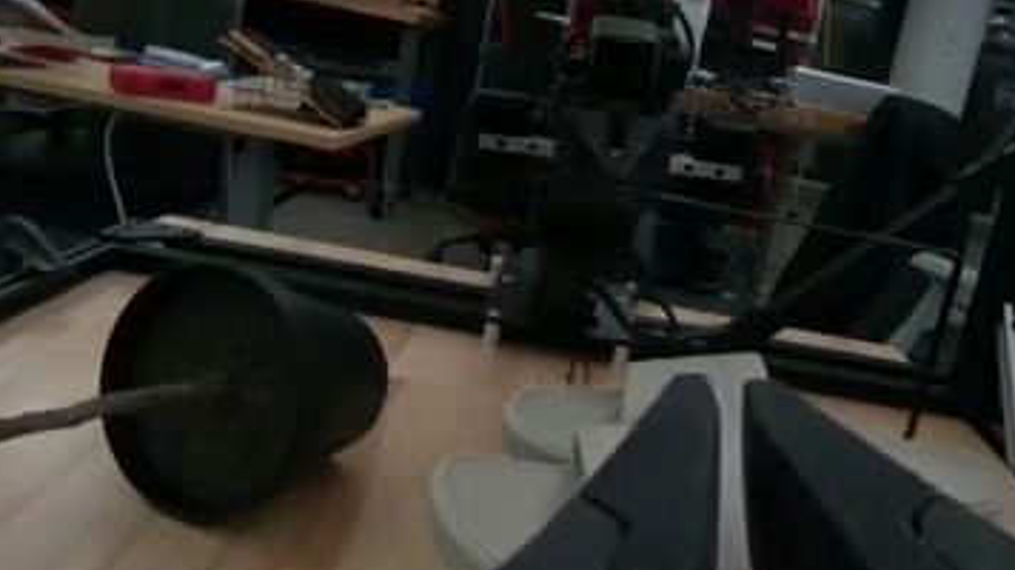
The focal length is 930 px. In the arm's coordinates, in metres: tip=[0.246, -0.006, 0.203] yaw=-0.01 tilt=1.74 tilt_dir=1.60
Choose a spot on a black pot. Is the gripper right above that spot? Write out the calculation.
Black pot: at (212, 454)
Going straight down, the gripper lands: below the image
Gap right in the image ≈ -0.187 m
Gap up in the image ≈ 0.321 m
Image right, in the arm's axes = (cos(yaw), sin(yaw)) = (cos(-0.01), sin(-0.01)) = (1.000, -0.010)
Image up, in the arm's axes = (-sin(yaw), cos(yaw)) = (0.010, 1.000)
Move = gap right * image right + gap up * image up = -0.187 * (1.000, -0.010) + 0.321 * (0.010, 1.000) = (-0.184, 0.323) m
Goal = tip + move = (0.246, -0.006) + (-0.184, 0.323) = (0.062, 0.317) m
Distance to move = sqrt((-0.184)^2 + 0.323^2) = 0.372 m
Lined up (within 0.02 m)? 0.372 >= 0.02, so no
